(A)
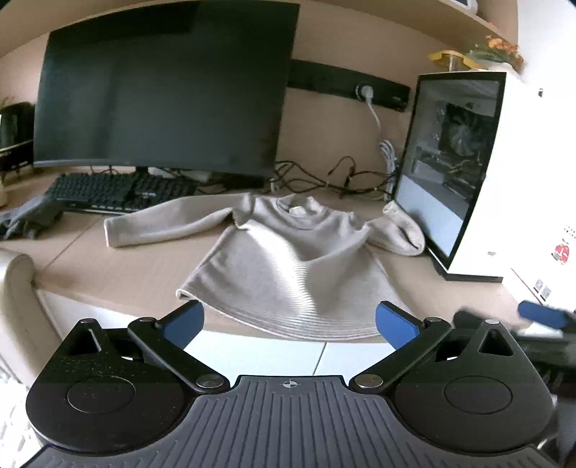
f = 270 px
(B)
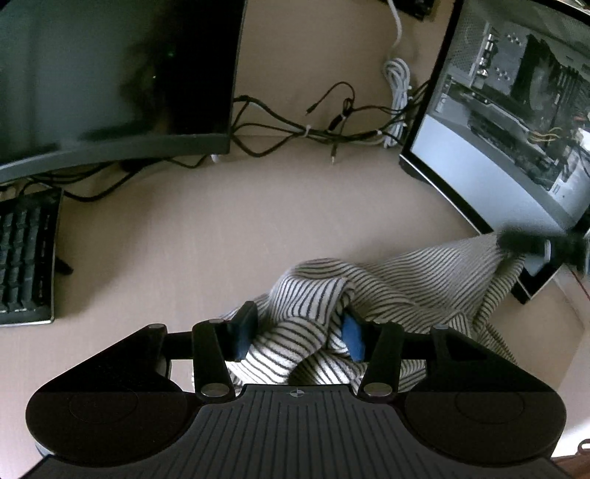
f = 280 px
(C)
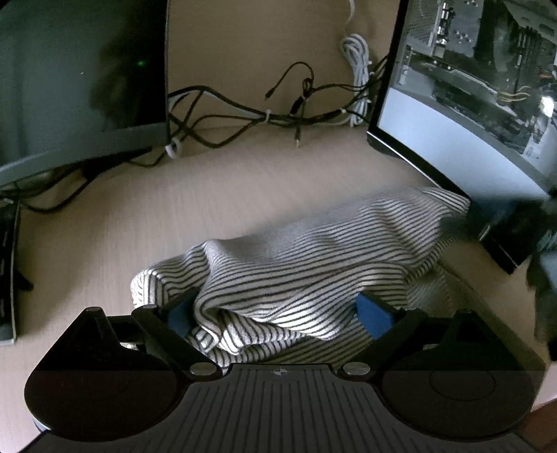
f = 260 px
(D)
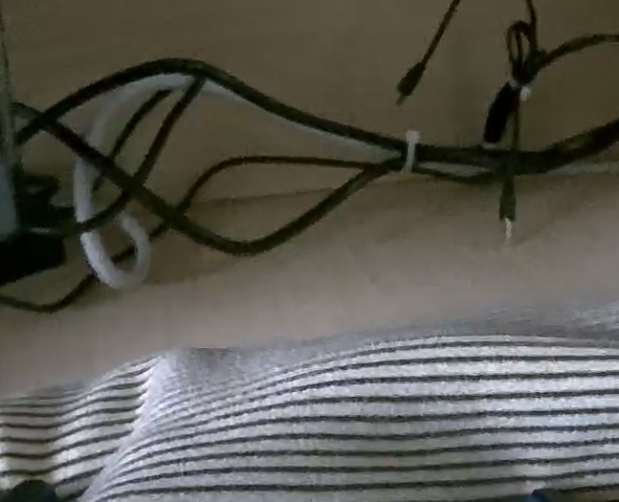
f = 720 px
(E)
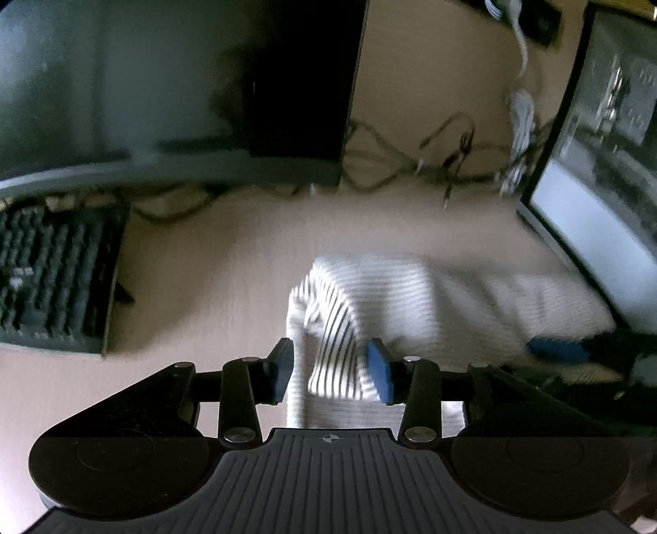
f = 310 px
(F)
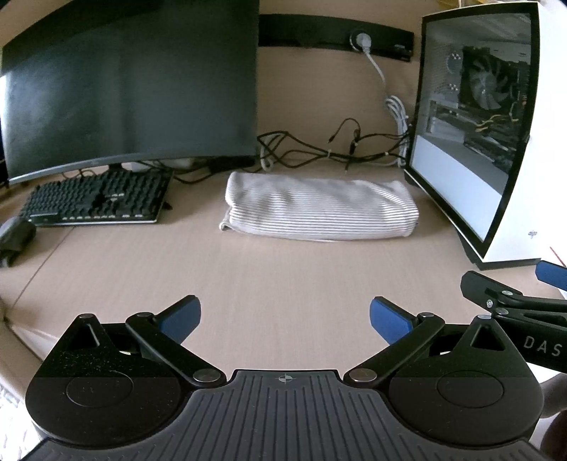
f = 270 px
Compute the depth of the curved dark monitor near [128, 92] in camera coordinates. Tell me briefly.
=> 38.3cm from the camera.
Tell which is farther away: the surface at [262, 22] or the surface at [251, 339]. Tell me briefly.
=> The surface at [262, 22], it's more distant.
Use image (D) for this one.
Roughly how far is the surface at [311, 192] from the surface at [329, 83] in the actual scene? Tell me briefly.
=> Roughly 6.0cm.
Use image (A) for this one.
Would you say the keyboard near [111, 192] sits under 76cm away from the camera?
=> Yes.
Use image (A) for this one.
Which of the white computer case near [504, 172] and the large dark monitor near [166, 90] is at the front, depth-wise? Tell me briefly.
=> The white computer case is nearer.
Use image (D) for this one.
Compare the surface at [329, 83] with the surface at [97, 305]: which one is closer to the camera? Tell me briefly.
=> That would be the surface at [97, 305].
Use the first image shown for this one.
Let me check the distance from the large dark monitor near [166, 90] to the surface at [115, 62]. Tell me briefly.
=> Straight line: 17.4cm.
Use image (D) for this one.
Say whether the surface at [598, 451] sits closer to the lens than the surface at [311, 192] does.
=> Yes.
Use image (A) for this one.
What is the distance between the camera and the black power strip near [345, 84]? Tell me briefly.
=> 65.6cm from the camera.
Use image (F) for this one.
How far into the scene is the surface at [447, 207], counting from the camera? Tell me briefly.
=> The depth is 43.0cm.
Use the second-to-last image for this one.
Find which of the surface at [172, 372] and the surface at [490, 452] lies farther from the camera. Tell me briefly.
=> I'd go with the surface at [172, 372].
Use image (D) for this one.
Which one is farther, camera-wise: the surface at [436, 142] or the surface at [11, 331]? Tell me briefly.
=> The surface at [436, 142] is further.
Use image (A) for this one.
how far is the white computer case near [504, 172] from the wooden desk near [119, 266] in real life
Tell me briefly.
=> approx 68.4cm
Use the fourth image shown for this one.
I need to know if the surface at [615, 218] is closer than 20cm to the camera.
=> No.
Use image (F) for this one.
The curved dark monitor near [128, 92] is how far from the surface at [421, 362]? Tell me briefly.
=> Around 55.1cm, point to point.
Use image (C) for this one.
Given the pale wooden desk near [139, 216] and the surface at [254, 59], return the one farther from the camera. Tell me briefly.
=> The surface at [254, 59] is more distant.
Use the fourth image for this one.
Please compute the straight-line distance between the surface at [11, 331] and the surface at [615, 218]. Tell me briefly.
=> Approximately 31.5cm.
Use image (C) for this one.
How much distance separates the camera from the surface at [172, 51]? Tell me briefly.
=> It's 28.5cm away.
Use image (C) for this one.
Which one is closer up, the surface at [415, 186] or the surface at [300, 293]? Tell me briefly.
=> The surface at [300, 293] is nearer the lens.
